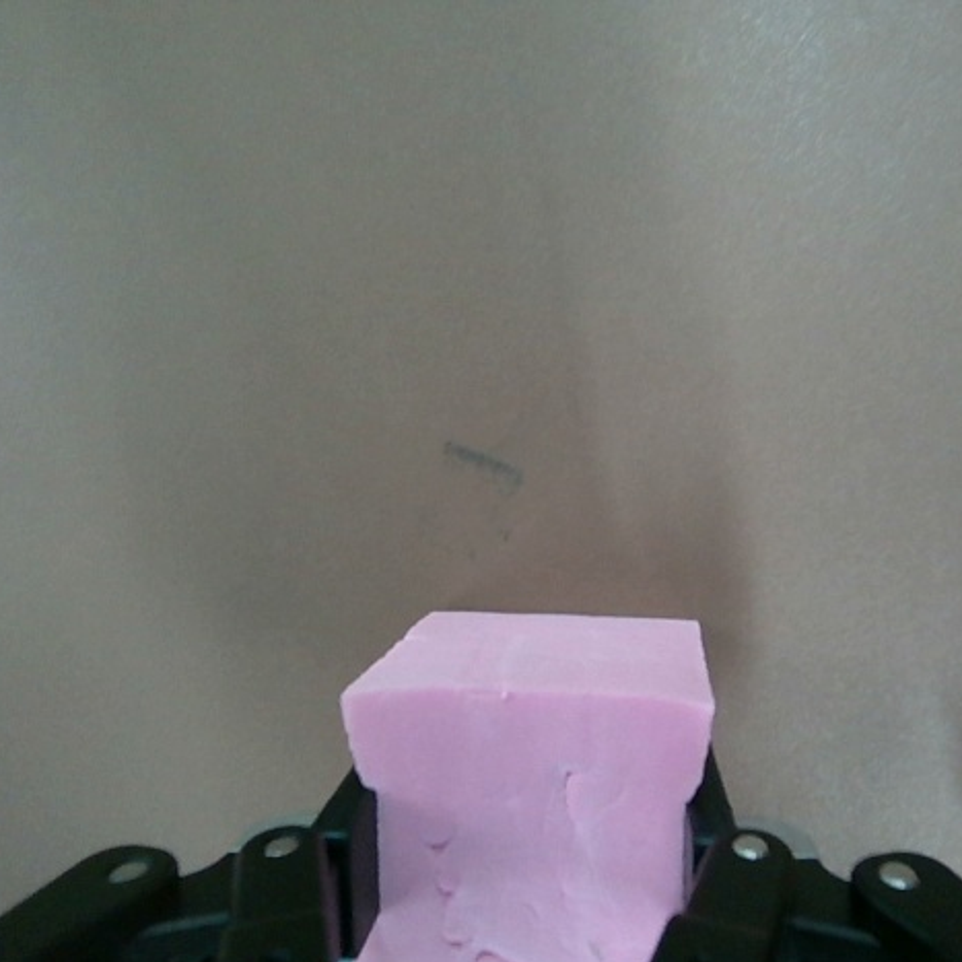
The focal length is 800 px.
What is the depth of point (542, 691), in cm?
13.1
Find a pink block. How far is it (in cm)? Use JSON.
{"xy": [530, 746], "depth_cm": 13.2}
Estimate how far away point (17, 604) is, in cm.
20.0
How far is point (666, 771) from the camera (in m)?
0.132
